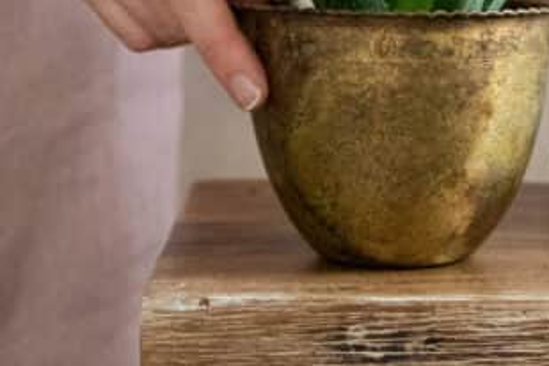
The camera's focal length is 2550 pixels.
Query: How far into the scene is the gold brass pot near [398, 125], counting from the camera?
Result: The depth is 101.9cm.
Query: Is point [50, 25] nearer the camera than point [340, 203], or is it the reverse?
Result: Point [340, 203].
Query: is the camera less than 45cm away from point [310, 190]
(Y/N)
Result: N
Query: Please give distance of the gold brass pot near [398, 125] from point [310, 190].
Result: That's roughly 4.9cm.
